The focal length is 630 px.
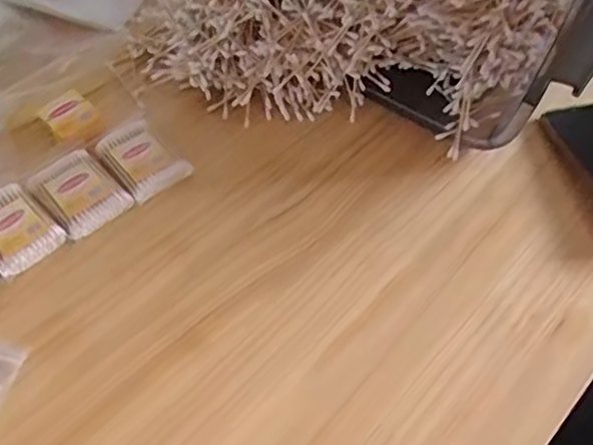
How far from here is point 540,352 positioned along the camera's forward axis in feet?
1.57

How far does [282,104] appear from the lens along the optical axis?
0.61 meters

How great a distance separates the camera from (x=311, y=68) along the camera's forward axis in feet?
1.95

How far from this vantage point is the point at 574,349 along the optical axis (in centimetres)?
48.6

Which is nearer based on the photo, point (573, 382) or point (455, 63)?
point (573, 382)

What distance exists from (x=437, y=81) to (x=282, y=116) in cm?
15.3

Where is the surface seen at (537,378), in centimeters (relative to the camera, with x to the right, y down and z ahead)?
(17.9, 11.6, 46.9)

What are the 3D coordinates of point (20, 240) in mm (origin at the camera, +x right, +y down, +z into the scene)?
(-218, 14, 499)

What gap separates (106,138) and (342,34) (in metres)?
0.23

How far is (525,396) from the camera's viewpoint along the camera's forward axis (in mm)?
462

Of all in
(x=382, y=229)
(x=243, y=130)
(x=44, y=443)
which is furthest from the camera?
(x=243, y=130)

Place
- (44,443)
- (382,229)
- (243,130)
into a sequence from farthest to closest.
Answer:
(243,130), (382,229), (44,443)

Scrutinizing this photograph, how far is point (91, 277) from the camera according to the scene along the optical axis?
0.50 m

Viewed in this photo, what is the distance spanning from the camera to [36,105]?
22.46 inches

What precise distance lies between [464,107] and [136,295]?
33.6 centimetres

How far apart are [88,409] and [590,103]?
20.94 inches

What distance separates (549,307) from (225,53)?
36.1cm

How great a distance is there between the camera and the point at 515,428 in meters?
0.45

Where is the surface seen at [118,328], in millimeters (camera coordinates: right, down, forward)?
(-134, 79, 475)

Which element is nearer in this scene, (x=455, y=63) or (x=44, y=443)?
(x=44, y=443)

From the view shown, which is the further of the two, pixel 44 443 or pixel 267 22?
pixel 267 22

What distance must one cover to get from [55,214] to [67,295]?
0.234ft

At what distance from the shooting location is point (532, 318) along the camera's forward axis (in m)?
0.49
